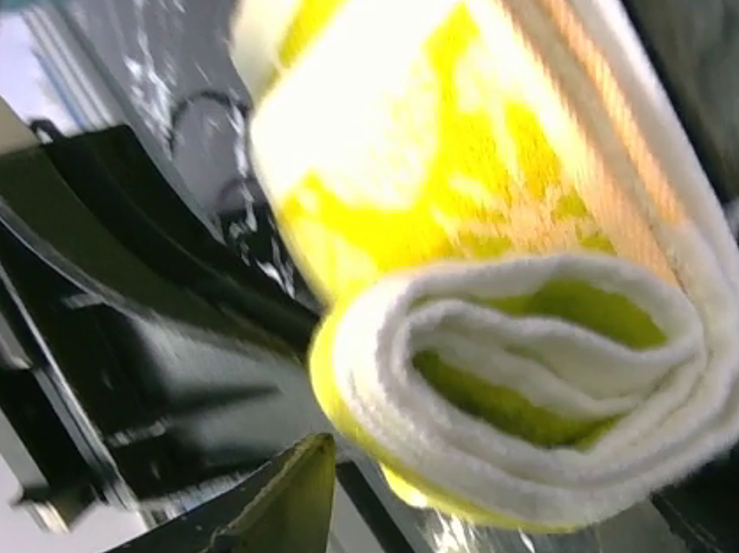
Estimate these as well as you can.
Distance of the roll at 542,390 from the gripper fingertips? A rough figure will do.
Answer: 2in
